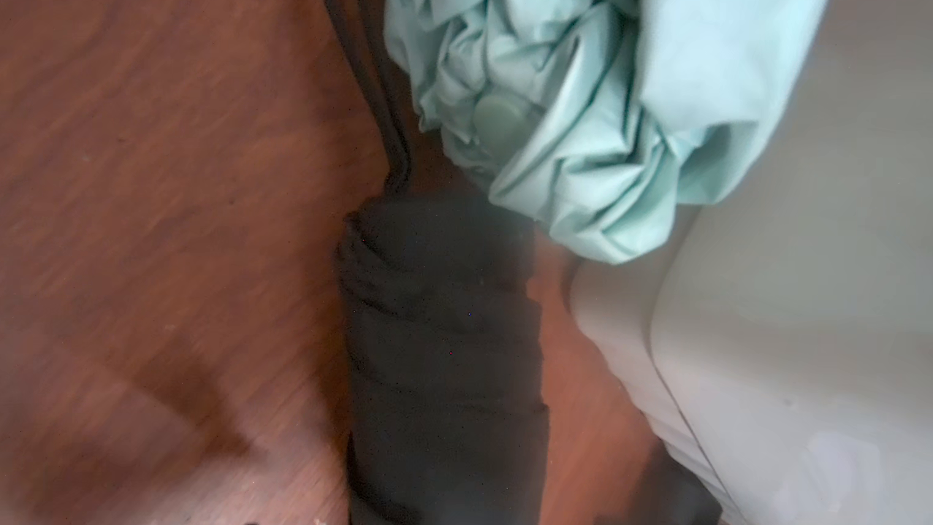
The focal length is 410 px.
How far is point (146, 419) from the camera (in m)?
0.099
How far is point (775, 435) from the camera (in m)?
0.123
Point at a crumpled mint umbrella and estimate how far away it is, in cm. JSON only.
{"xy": [590, 83], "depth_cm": 7.7}
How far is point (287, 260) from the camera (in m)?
0.110
